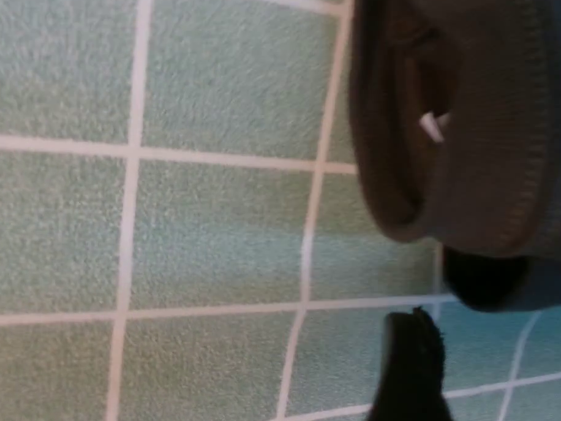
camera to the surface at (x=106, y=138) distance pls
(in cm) The depth is 13.3 cm.
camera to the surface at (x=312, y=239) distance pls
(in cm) The depth is 16.2 cm.
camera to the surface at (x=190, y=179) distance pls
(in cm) The depth is 14.4 cm.
